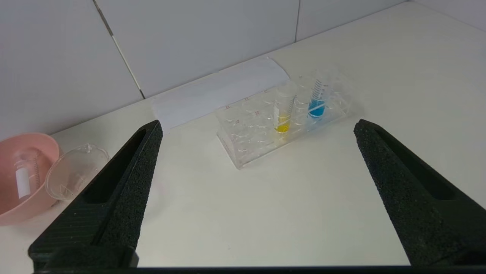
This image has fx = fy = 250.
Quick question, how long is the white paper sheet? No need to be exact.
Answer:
Around 0.30 m, longest side.
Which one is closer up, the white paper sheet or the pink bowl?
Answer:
the pink bowl
